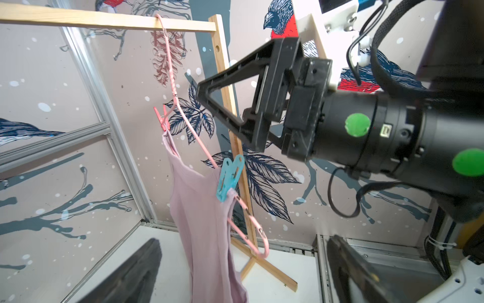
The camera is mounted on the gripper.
what move, relative to the hand itself, reaches the wooden rack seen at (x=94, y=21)

It's 5.9 inches left, 4.6 inches up and 5.9 inches forward.

Q: how far are the fingertips from the teal clothespin?

3.3 inches, roughly.

